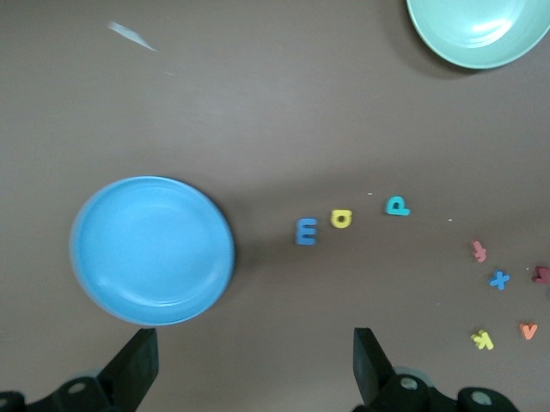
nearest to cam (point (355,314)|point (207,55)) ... Point (207,55).
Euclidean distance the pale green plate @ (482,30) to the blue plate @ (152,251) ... 51 centimetres.
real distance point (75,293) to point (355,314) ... 39 centimetres.
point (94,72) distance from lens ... 39 centimetres.
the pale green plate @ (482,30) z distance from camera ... 41 centimetres.
